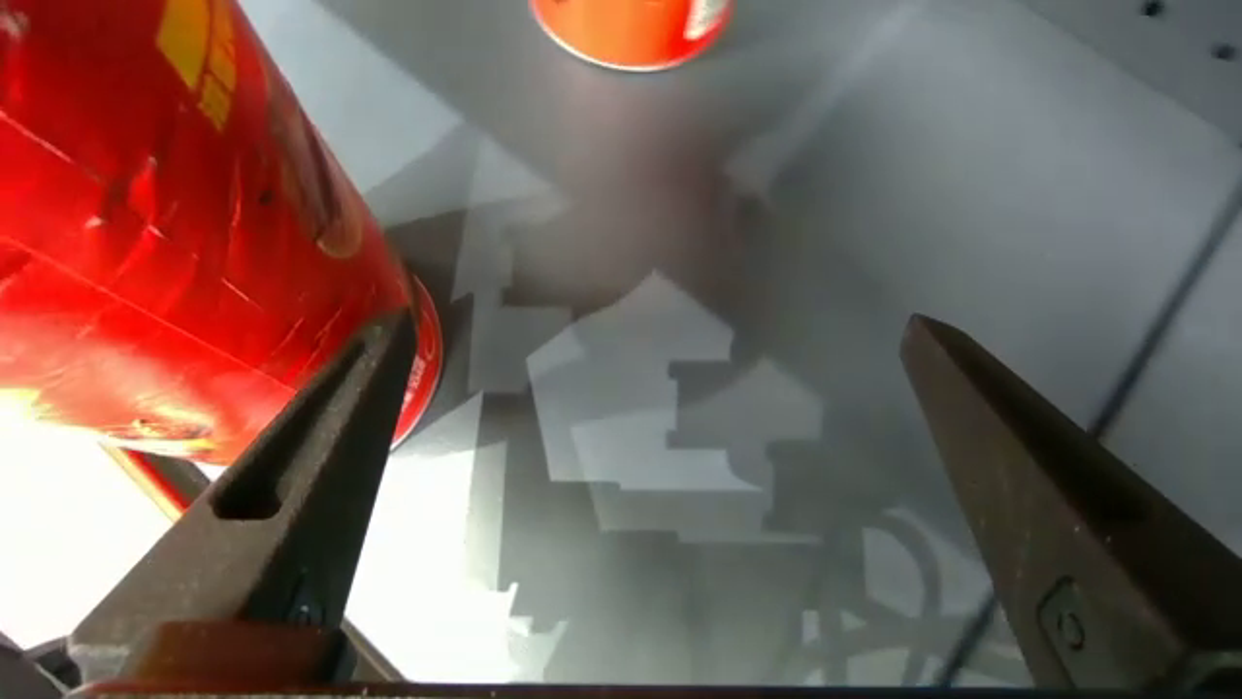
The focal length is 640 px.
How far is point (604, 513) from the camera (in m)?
0.182
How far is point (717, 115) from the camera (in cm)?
22.1
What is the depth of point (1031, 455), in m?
0.084
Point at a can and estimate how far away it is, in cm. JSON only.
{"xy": [631, 35], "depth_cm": 20.8}
